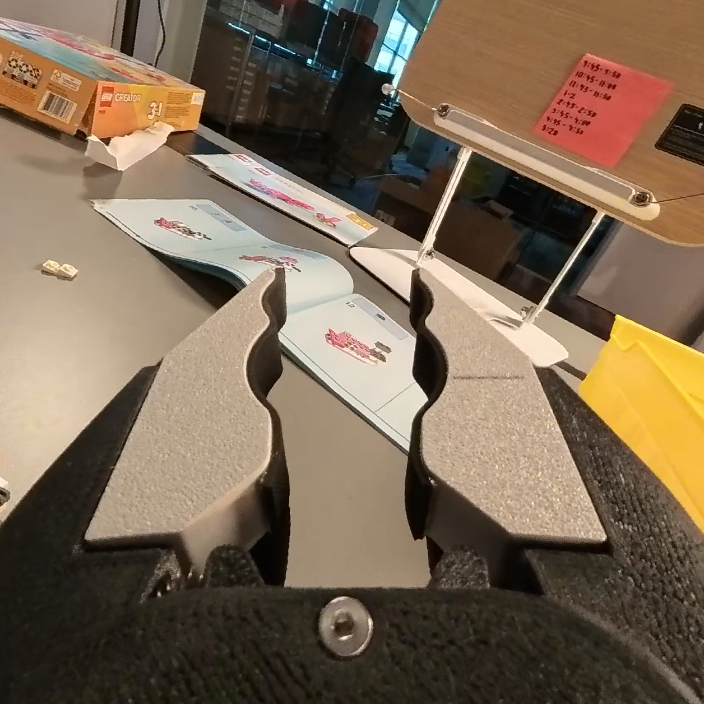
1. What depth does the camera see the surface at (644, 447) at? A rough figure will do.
about 21 cm
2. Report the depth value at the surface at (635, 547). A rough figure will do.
about 6 cm
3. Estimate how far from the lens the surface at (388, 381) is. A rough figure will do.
about 31 cm
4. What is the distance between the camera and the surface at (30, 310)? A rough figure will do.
about 23 cm
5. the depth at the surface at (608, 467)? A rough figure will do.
about 7 cm
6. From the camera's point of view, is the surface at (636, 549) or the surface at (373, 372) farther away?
the surface at (373, 372)
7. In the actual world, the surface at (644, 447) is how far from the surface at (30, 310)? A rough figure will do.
about 31 cm
